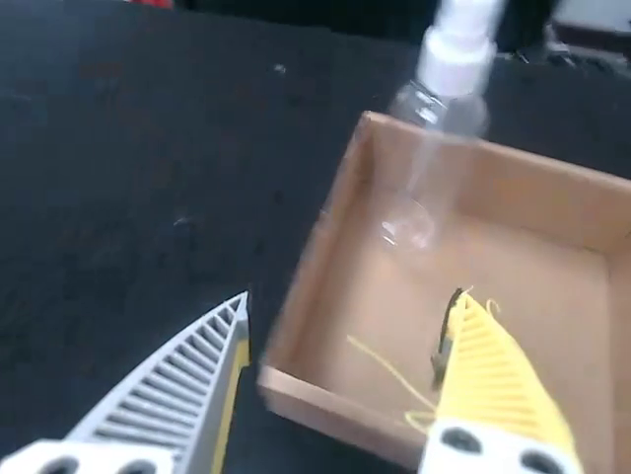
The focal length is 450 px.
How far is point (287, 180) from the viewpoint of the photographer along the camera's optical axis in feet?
0.940

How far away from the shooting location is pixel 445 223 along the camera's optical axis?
26.6cm

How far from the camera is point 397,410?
20.9 cm

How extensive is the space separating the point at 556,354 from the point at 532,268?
4.8 centimetres

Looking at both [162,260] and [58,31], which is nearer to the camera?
[162,260]

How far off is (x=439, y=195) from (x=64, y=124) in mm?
256

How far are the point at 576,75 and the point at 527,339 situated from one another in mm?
224

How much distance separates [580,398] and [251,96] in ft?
0.890

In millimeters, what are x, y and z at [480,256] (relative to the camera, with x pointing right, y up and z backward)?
(100, -14, -254)

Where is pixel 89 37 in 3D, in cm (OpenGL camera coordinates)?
(-17.6, 15.8, -36.8)

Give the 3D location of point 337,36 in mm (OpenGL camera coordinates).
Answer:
(28, 159, -368)

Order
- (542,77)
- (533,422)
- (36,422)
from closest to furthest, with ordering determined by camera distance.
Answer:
(533,422), (36,422), (542,77)

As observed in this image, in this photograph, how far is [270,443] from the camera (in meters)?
0.203

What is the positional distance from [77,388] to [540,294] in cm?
24.1

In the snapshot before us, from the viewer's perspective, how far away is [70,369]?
0.728 ft

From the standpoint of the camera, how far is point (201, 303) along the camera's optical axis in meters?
0.241

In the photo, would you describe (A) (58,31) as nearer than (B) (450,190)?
No

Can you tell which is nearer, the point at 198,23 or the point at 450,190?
the point at 450,190

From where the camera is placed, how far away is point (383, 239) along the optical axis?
26.0 centimetres

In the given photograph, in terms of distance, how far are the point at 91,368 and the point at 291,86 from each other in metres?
0.229

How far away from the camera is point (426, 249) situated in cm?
25.7

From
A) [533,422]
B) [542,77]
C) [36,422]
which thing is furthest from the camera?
[542,77]

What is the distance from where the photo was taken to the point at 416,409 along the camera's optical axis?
21.0 cm
